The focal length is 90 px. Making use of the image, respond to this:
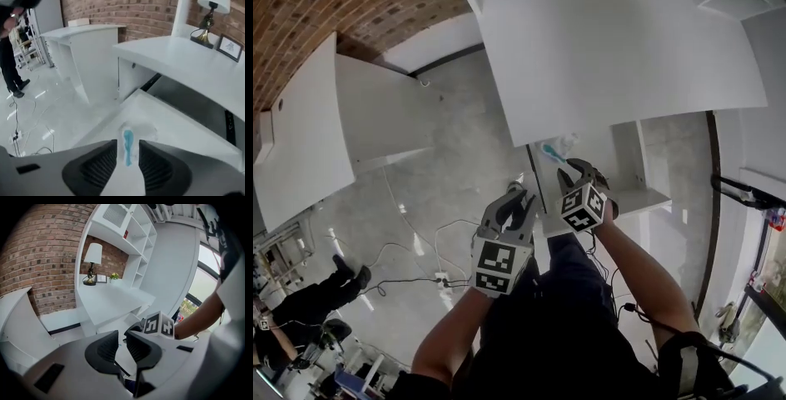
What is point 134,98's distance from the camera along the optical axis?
231 millimetres

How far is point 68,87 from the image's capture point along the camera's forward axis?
42.60 inches

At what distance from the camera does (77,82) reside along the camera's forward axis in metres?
1.08

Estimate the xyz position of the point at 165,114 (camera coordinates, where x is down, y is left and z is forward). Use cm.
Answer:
(4.2, -10.2, 20.1)

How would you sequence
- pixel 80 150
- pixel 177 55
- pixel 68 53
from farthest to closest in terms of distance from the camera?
pixel 68 53, pixel 177 55, pixel 80 150

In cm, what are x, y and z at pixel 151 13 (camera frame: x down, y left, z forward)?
(-66.8, -22.0, 53.3)

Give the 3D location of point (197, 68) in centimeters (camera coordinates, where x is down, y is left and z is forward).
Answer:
(-4.2, -10.6, 10.1)

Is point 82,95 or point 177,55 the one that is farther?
point 82,95

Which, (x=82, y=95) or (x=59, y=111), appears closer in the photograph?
(x=59, y=111)

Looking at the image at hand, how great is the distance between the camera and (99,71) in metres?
0.84

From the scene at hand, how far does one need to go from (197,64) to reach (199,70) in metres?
0.03

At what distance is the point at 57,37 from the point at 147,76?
60.1 cm

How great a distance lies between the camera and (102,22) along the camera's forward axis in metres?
0.89

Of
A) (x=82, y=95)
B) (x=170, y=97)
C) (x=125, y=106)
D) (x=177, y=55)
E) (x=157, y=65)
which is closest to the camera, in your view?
(x=157, y=65)

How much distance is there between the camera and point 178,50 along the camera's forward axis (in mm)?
154

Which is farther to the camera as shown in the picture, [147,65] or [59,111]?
[59,111]

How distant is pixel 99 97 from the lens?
1.03 m

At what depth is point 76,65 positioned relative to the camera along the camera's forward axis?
633 mm

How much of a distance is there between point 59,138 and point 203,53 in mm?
982

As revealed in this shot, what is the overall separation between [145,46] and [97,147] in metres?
0.17

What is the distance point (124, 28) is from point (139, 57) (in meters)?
0.92

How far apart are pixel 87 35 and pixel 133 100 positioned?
640 mm

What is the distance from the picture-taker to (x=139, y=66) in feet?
0.76
